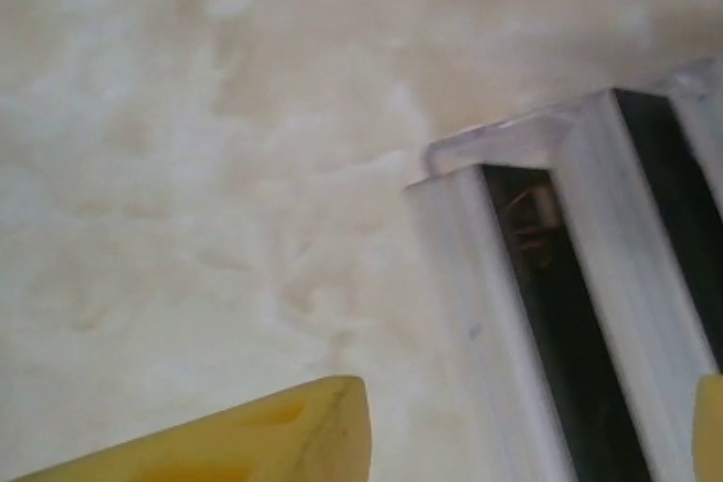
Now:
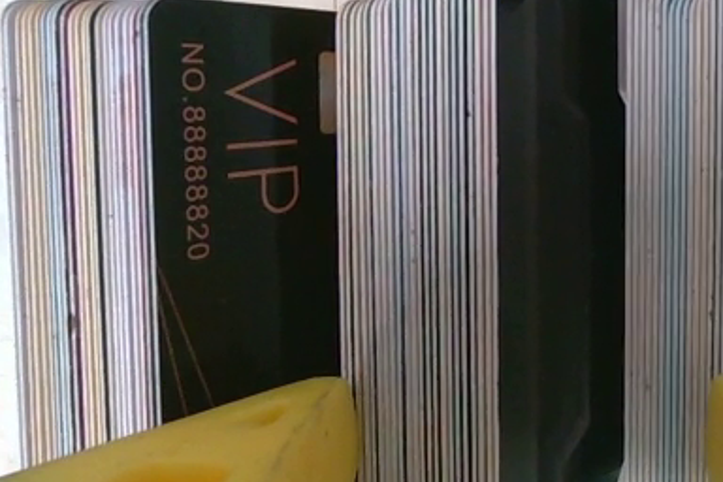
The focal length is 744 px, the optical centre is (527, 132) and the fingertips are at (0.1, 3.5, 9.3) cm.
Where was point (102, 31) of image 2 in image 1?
[457, 184]
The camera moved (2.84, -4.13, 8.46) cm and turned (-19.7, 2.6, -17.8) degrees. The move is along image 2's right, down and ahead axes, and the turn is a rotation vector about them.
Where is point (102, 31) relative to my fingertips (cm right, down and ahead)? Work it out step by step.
Match in image 1: (457, 184)
Lens distortion: small
Without the rotation = (457, 184) rotated by (19.7, -2.6, 17.8) degrees = (447, -104)
Shift in x = 447 - 102 = 345 px
Pixels from centre = 447 - 527 = -80 px
Depth = (focal length * move right - pixels from centre * move ahead) / shift = (744 * 2.84 - (-80) * 8.46) / 345 = (2112.96 - (-676.8)) / 345 = 2789.76 / 345 = 8.1 cm
Right of the camera = (x - centre x) * depth / focal length = (102 - 527) * 8.1 / 744 = -4.6 cm
Down from the camera = (y - centre y) * depth / focal length = (31 - 132) * 8.1 / 744 = -1.1 cm
From the fingertips = (right, down, depth) - fingertips = (-4.6, -1.1, 8.1) - (0.1, 3.5, 9.3) = (-4.7, -4.6, -1.2) cm
Would the fingertips close on that exact spot? no
